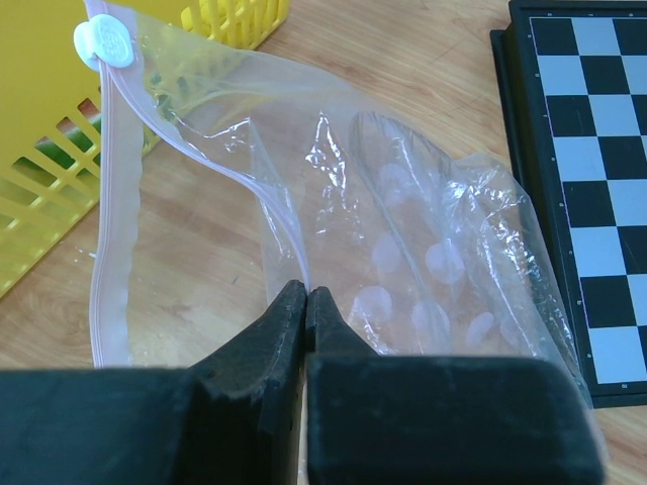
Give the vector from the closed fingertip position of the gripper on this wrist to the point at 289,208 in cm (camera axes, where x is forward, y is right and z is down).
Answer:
(17.8, -2.0, -4.3)

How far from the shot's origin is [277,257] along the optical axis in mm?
325

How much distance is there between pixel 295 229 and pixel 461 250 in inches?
4.82

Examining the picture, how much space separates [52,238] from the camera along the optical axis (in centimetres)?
30.2

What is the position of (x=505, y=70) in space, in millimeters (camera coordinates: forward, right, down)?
(371, 157, -149)

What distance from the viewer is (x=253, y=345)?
0.091 m

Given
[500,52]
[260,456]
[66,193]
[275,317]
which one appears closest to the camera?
[260,456]

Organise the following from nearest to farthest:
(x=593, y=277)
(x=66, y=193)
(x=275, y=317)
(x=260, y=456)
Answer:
(x=260, y=456), (x=275, y=317), (x=66, y=193), (x=593, y=277)

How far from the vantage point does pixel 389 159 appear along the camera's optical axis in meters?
0.334

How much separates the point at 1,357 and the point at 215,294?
15.2 cm

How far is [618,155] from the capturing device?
325 mm

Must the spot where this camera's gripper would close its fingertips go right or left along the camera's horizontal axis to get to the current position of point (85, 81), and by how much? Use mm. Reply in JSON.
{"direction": "left", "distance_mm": 117}

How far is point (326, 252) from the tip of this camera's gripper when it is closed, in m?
0.172

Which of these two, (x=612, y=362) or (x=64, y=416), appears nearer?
(x=64, y=416)

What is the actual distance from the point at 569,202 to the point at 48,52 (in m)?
0.331

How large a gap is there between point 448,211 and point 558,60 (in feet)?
0.509

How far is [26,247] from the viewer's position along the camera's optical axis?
0.929 ft

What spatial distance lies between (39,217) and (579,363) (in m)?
0.364

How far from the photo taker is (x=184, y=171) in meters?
0.339

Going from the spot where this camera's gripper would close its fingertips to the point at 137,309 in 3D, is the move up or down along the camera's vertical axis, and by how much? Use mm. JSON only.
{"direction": "down", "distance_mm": 31}

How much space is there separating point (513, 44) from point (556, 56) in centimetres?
3.5

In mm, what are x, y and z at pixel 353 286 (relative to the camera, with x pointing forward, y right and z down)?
(315, 22, 32)

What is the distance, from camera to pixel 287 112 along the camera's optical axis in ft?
1.128

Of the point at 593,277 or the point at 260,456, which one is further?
the point at 593,277

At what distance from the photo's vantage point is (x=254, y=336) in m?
0.096

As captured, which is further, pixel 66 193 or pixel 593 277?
pixel 593 277

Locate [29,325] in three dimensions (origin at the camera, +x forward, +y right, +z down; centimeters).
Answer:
(30.5, -20.8, 5.9)
